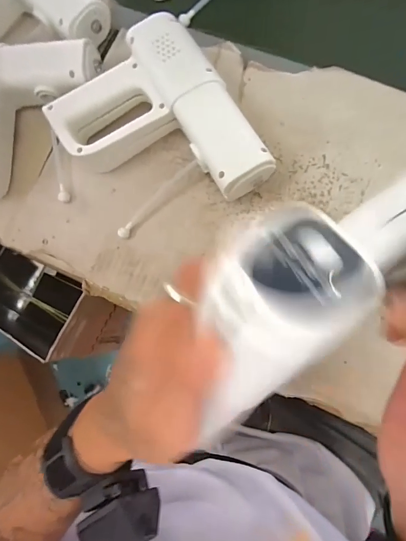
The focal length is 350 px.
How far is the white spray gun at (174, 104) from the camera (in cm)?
39.2
